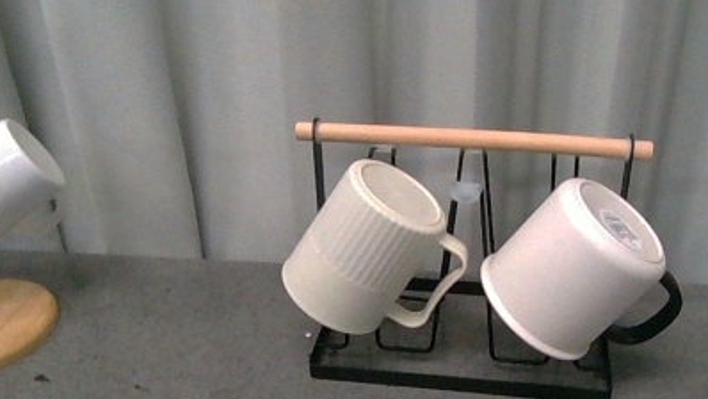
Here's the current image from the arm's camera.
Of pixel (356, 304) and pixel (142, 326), pixel (356, 304) is higher.
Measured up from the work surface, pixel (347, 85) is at 17cm.
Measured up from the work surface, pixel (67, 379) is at 0cm.
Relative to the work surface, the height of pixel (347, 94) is 17cm.
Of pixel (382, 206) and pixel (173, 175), pixel (382, 206) is higher.
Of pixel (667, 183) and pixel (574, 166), pixel (667, 183) is lower.
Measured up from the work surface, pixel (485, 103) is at 16cm.
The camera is 35cm above the work surface.
